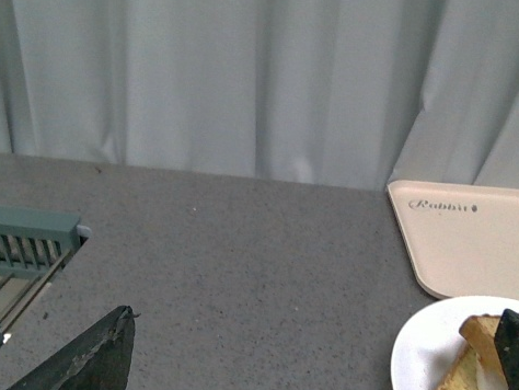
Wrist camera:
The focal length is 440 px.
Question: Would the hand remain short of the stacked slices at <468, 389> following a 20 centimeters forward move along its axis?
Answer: Nope.

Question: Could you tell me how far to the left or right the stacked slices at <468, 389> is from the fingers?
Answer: Right by 13.7 centimeters.

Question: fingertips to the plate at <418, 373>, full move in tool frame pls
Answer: Right by 10.9 centimeters, down by 19.8 centimeters and forward by 17.0 centimeters.

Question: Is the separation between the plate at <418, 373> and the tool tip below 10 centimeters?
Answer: Nope.

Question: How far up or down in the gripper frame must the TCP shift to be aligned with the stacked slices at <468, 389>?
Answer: Down by 19.0 centimeters.

